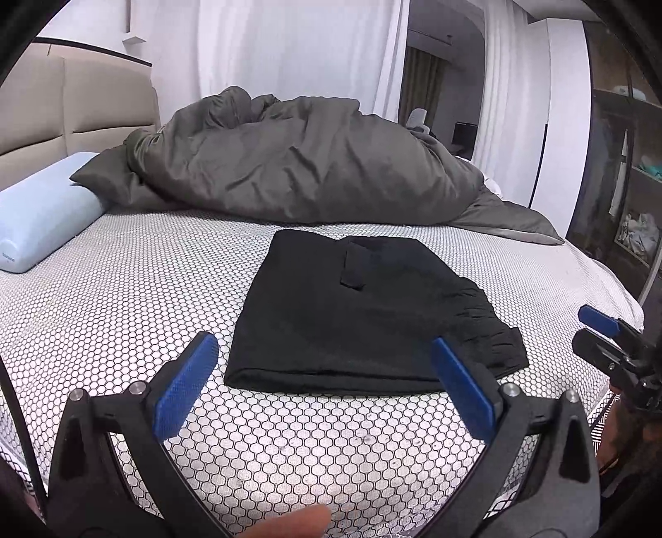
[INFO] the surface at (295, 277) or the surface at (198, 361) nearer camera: The surface at (198, 361).
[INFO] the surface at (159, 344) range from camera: 23.7 cm.
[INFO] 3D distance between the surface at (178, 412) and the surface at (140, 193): 70.3 cm.
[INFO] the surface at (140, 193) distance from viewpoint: 54.2 cm.
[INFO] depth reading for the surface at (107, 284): 30.0 cm.
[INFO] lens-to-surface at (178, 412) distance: 6.7 cm.
